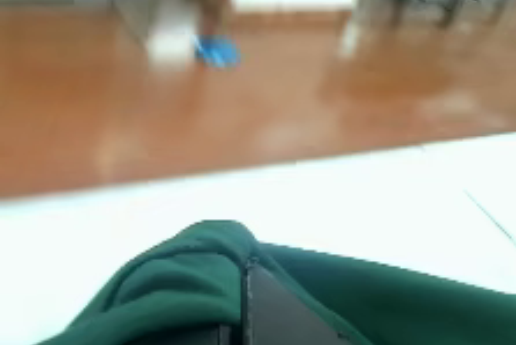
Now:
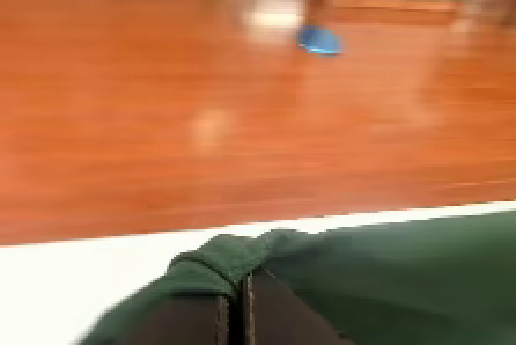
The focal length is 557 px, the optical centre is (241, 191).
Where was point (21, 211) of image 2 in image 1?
out of view
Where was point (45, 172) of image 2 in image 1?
out of view
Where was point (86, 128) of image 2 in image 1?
out of view
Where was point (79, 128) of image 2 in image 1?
out of view
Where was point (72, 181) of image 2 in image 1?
out of view
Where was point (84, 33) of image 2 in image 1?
out of view
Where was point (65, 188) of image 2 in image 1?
out of view
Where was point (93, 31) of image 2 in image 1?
out of view
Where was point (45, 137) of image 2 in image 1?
out of view
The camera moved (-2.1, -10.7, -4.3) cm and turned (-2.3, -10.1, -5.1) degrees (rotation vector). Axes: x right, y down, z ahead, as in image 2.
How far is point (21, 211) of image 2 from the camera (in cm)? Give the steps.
Same point in image 1: out of view, so can't triangulate
Depth ≈ 82.1 cm
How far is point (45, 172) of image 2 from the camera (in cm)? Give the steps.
Same point in image 1: out of view, so can't triangulate
Depth ≈ 87.8 cm
